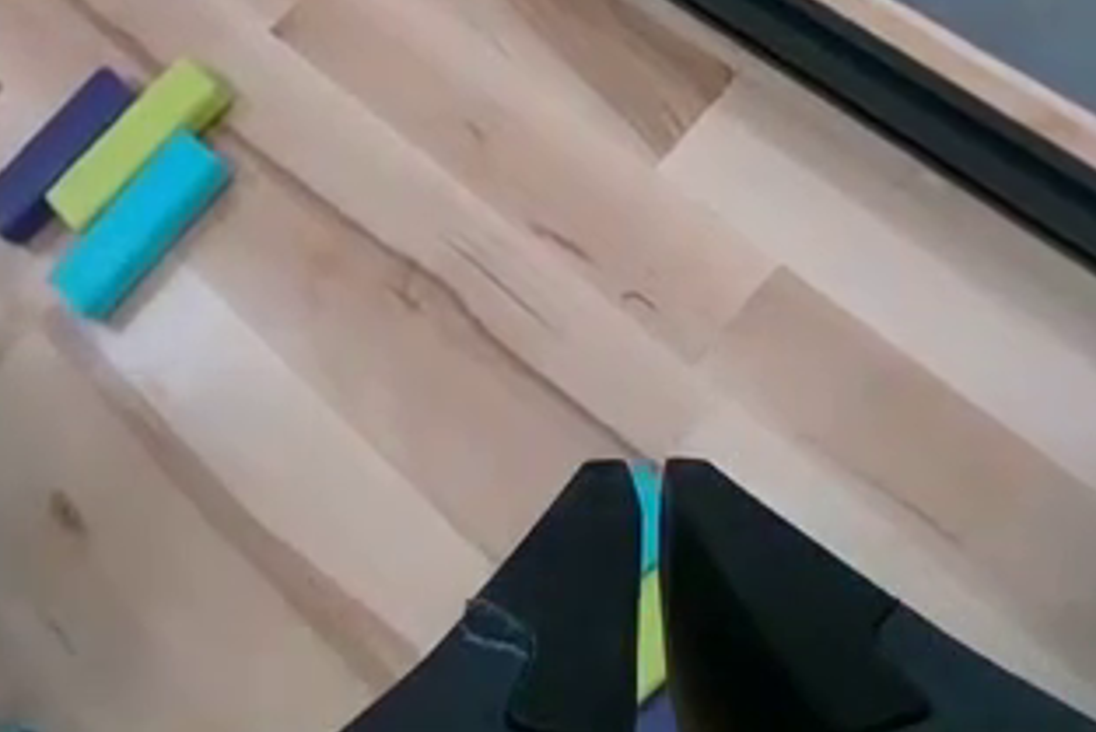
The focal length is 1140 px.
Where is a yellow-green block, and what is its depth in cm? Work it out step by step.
Pixel: (187, 99)
Opposite edges: (63, 221), (209, 75)
Span in pixels = sqrt((209 - 63)^2 + (221 - 75)^2) = 206 px
Physical span ≈ 7.7 cm
Distance from the camera = focal length * physical span / span in pixels = 1140 * 7.7 / 206 = 42.6 cm
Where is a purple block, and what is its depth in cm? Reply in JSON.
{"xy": [8, 204], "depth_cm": 43.4}
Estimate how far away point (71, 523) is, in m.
0.402
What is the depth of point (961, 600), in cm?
31.9
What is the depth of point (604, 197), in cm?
38.6
